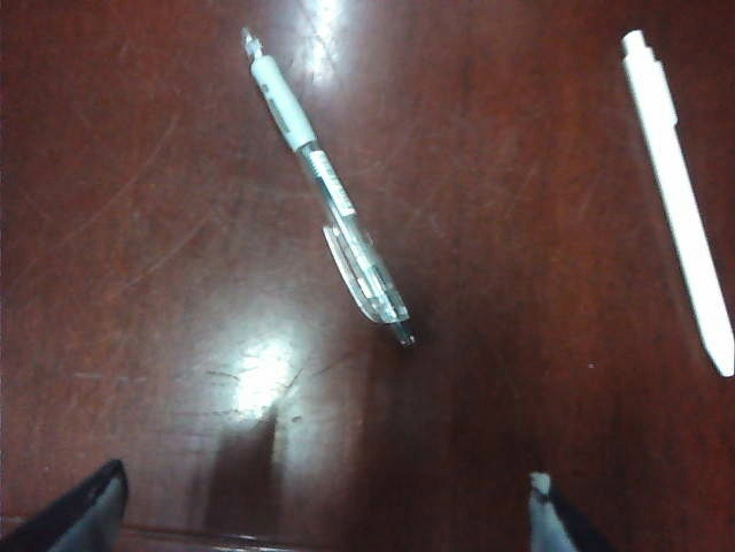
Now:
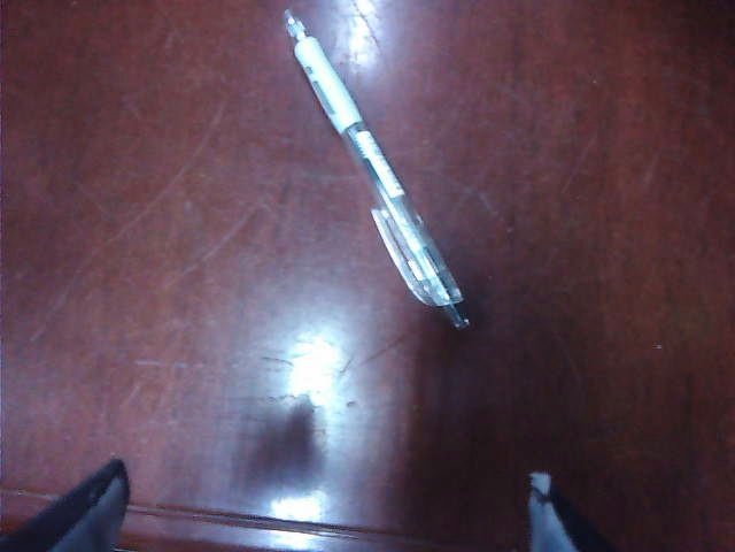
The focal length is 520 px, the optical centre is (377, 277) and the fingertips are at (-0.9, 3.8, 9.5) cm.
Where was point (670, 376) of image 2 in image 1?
[600, 395]
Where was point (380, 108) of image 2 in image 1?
[334, 129]
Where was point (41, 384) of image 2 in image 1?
out of view
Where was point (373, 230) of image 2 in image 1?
[324, 247]
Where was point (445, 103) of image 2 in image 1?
[397, 127]
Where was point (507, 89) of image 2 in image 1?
[456, 117]
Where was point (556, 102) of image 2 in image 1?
[501, 133]
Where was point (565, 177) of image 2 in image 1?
[508, 204]
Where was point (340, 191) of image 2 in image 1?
[292, 207]
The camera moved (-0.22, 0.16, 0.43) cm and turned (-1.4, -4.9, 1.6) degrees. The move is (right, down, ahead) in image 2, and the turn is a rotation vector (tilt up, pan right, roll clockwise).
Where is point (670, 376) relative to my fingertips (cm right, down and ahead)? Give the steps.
In image 1: (600, 395)
Lens distortion: small
Without the rotation = (600, 395) rotated by (1.4, 4.9, -1.6) degrees = (657, 379)
Disparity in x = 657 - 670 = -13 px
Pixels from centre = 657 - 377 = 280 px
Depth = (focal length × move right - pixels from centre × move ahead) / disparity = (520 × (-0.22) - 280 × 0.43) / (-13) = (-114.4 - 120.4) / (-13) = -234.8 / (-13) = 18.1 cm
Right of the camera = (x - centre x) × depth / focal length = (670 - 377) × 18.1 / 520 = 10.2 cm
Down from the camera = (y - centre y) × depth / focal length = (376 - 277) × 18.1 / 520 = 3.4 cm
Offset = (right, down, depth) - fingertips = (10.2, 3.4, 18.1) - (-0.9, 3.8, 9.5) = (11.1, -0.4, 8.6) cm
Between the fingers? no
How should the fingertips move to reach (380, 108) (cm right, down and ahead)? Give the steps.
In image 1: (334, 129)
Lens distortion: small
Without the rotation = (334, 129) rotated by (1.4, 4.9, -1.6) degrees = (374, 116)
Disparity in y = 116 - 108 = 8 px, too small to triangulate
Depth ≈ 20.5 cm
Right of the camera = (x - centre x) × depth / focal length = (380 - 377) × 20.5 / 520 = 0.1 cm
Down from the camera = (y - centre y) × depth / focal length = (108 - 277) × 20.5 / 520 = -6.7 cm
Offset = (right, down, depth) - fingertips = (0.1, -6.7, 20.5) - (-0.9, 3.8, 9.5) = (1.0, -10.5, 11.0) cm
Between the fingers? no
